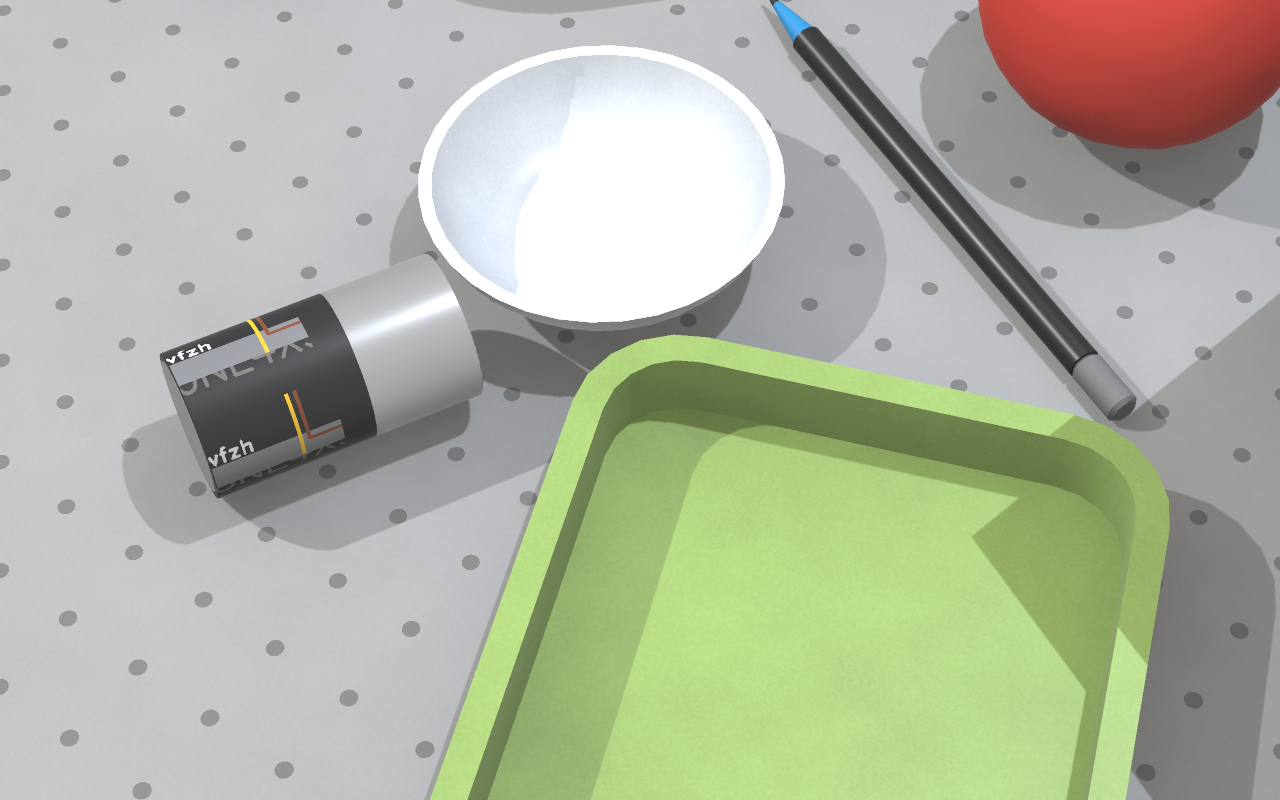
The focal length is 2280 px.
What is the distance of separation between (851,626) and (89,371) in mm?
180

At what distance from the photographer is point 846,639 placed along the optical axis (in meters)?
0.47

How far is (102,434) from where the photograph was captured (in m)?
0.50

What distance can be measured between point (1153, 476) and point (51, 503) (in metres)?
0.23

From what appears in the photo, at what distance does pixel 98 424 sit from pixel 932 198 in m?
0.20

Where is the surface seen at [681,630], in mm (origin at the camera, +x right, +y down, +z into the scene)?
(8, 47, 467)

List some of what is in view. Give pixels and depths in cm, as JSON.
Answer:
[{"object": "pen", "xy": [960, 219], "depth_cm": 52.5}]

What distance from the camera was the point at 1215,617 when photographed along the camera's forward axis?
0.47 m

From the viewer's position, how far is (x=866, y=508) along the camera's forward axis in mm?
484

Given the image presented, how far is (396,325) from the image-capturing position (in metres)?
0.48

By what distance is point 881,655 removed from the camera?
463mm

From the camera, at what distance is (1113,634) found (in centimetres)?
45.5

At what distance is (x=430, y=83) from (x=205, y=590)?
15.0 centimetres

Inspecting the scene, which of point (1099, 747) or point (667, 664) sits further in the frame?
point (667, 664)

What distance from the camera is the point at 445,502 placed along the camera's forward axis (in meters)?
0.49

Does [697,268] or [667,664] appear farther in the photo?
[697,268]

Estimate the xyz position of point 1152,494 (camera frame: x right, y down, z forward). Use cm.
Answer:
(10.4, 1.9, 46.5)
